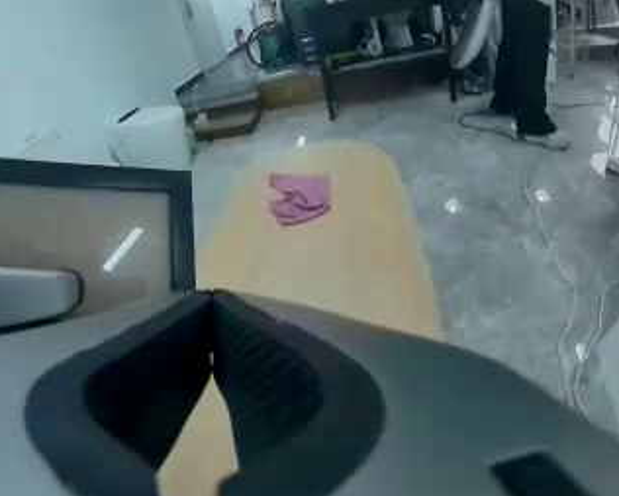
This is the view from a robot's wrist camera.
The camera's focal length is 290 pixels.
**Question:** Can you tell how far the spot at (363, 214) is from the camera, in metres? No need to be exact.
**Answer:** About 0.72 m.

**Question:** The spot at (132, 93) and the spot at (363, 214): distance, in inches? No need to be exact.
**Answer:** Best guess: 93 in.

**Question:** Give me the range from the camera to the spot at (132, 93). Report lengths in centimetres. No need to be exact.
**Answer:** I'd estimate 195 cm.

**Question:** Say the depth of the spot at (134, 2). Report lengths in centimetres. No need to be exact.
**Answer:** 177 cm.

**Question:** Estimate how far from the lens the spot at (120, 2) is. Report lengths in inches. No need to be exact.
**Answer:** 63 in, roughly.

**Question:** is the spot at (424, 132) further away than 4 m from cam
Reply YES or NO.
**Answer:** NO

